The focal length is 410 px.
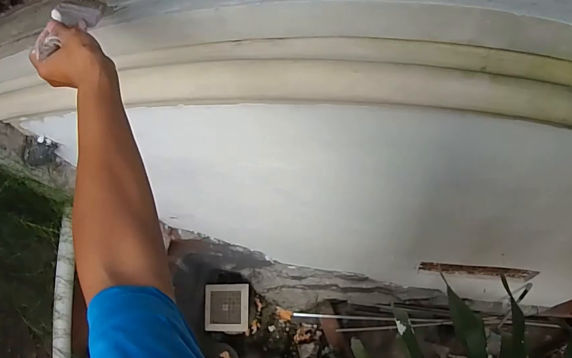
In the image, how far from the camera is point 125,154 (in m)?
0.38

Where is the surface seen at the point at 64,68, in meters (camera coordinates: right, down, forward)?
(-0.253, -0.129, 0.402)

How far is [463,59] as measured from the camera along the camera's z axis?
1.690ft

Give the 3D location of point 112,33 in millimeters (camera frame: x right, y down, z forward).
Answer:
(-302, -254, 625)

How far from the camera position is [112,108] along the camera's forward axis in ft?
1.32

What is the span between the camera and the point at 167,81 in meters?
0.77

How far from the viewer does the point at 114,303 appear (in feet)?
0.91

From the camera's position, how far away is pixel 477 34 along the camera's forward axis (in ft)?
1.50

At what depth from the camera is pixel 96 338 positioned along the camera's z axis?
0.842 ft

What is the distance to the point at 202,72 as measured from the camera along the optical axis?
0.72m

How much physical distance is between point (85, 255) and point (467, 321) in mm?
551

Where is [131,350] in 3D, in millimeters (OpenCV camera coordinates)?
(-104, 107, 235)

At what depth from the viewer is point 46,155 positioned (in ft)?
3.88
